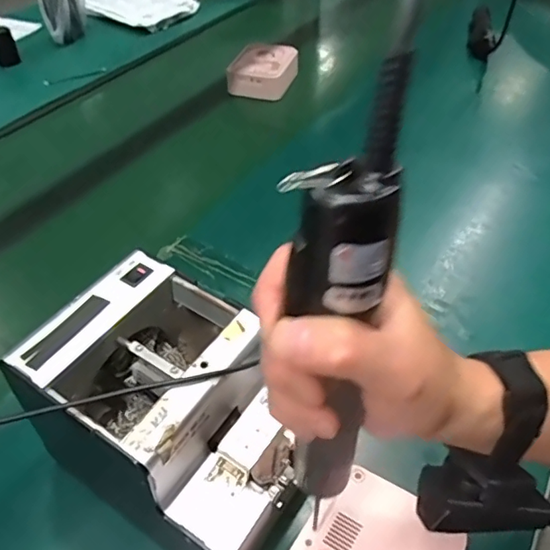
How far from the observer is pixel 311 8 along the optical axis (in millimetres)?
1449

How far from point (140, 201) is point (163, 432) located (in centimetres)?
88.9

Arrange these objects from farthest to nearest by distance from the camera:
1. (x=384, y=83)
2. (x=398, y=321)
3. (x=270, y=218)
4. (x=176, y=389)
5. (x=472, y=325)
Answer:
(x=270, y=218) > (x=472, y=325) > (x=176, y=389) > (x=398, y=321) > (x=384, y=83)

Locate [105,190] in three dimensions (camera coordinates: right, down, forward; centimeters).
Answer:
(-35.7, -17.7, 110.5)

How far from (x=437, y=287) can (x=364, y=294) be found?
40.1cm

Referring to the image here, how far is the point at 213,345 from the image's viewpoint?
342 mm

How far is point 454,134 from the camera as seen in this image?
962 millimetres

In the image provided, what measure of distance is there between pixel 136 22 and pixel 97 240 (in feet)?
1.499

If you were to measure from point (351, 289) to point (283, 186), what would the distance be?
48 millimetres

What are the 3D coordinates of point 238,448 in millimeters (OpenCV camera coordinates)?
(-24, 113, 342)

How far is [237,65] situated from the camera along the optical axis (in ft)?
2.928

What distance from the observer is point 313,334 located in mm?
208

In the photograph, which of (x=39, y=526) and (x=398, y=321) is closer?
(x=398, y=321)

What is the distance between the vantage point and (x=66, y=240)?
44.41 inches

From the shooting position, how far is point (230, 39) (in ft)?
4.247

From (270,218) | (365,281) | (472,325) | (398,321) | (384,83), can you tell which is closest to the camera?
(384,83)

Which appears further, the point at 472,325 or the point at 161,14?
the point at 161,14

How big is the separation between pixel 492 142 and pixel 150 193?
2.222 ft

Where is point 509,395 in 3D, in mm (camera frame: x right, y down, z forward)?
(118, 61, 264)

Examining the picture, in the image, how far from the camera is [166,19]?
43.43 inches

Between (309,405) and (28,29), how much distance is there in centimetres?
116.0

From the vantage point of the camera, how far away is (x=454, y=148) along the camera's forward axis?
3.155 feet
